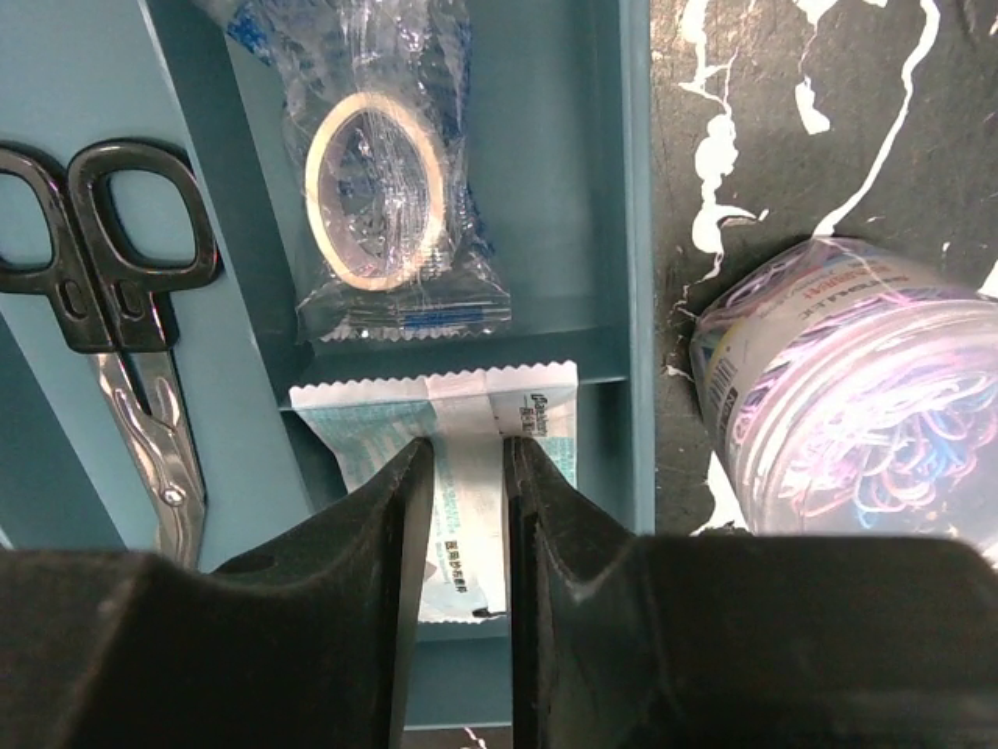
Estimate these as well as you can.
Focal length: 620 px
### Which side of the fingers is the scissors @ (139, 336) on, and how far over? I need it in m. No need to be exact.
left 0.08 metres

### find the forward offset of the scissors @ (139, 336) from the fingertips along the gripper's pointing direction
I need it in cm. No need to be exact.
about 2 centimetres

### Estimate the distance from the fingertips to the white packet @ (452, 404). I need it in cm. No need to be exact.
about 2 centimetres

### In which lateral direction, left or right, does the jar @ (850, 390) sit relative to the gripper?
right

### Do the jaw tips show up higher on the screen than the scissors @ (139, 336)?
no

